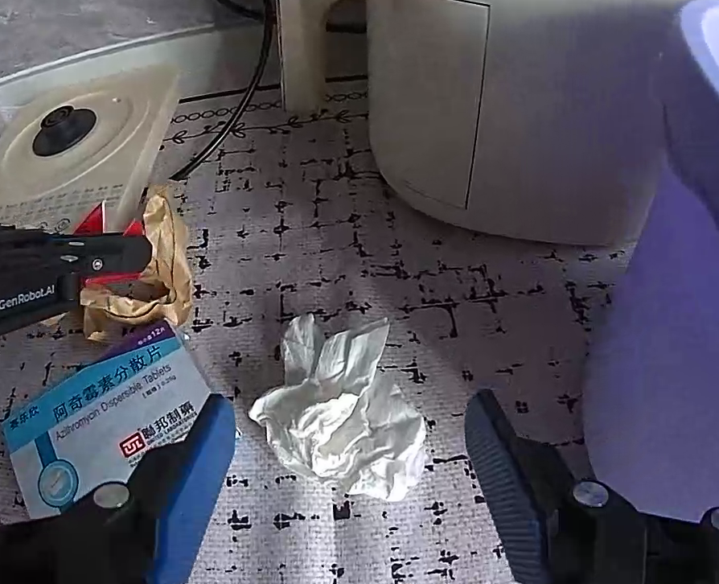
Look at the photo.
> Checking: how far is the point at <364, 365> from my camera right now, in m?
0.209m
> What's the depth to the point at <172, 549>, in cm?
6.5cm
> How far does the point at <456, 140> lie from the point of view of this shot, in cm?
21.9cm
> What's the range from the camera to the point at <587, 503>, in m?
0.068m
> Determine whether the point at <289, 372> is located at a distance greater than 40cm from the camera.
No
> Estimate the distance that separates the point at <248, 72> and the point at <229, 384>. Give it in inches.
10.8in
